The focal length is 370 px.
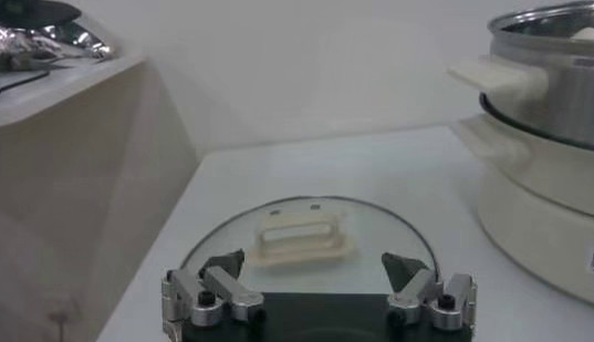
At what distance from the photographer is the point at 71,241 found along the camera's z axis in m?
0.85

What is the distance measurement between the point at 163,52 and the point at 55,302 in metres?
0.74

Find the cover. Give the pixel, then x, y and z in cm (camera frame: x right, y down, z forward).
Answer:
(312, 236), at (1.6, 6.7, 37.3)

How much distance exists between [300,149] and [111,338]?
419 mm

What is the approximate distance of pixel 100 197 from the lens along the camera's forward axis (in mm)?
795

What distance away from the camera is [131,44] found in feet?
2.12

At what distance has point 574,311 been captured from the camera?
0.31 meters

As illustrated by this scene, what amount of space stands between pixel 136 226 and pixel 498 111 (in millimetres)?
762

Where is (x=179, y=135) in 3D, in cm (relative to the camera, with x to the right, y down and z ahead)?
(-23.2, -7.0, 72.3)

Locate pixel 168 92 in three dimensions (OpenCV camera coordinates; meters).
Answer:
(-0.241, -0.147, 0.684)

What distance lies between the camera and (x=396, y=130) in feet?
2.29

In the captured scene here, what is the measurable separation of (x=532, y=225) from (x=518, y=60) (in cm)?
14.6

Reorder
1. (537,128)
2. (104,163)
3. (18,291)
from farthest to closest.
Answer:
(18,291) > (104,163) > (537,128)

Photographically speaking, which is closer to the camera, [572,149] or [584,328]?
[572,149]

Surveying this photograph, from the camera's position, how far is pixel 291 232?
0.37 metres

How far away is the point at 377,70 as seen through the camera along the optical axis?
0.65 meters

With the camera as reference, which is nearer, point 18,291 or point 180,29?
point 180,29

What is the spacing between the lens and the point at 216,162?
672 millimetres
